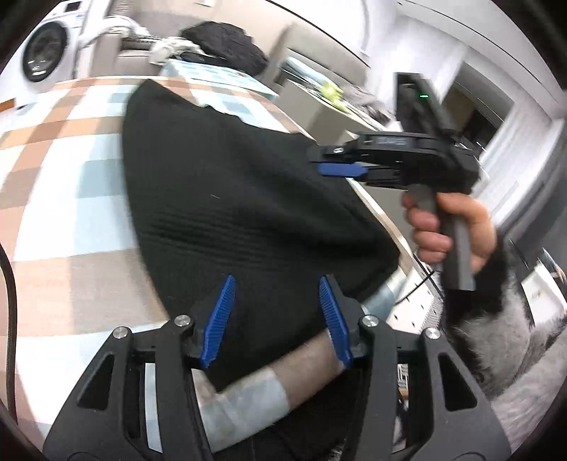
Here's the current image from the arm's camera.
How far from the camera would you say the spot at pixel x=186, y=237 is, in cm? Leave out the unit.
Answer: 17.1
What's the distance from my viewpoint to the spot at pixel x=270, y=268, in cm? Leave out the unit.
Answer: 18.6
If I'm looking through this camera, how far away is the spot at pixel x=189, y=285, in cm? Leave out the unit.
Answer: 15.2
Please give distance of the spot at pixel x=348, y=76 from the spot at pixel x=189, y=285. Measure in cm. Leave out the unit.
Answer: 425.0
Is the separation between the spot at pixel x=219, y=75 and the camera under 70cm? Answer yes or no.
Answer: No
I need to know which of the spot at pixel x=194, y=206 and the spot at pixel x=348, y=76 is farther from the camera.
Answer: spot at pixel x=348, y=76
